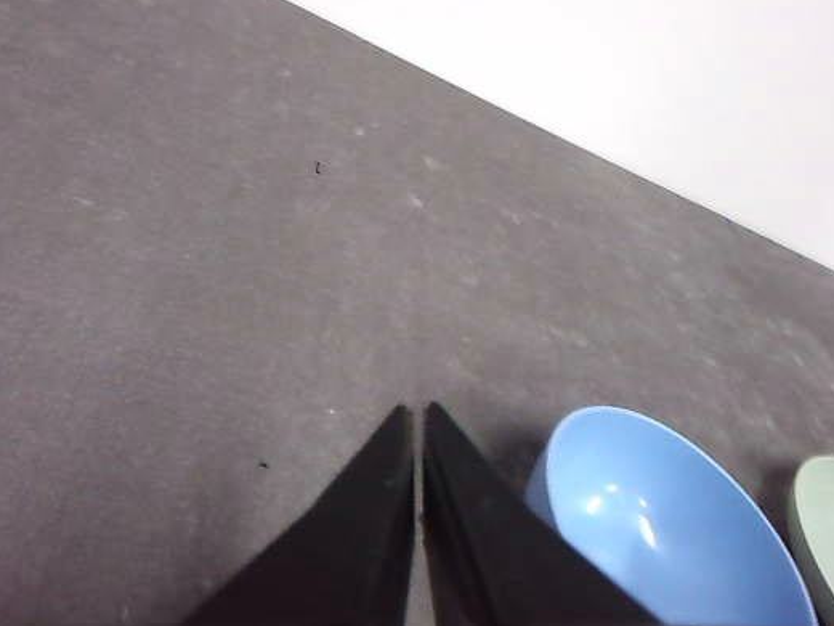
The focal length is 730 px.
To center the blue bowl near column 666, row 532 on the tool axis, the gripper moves 119 mm right and 183 mm down.
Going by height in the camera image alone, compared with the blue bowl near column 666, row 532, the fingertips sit higher.
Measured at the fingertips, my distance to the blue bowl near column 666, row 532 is 284 mm.
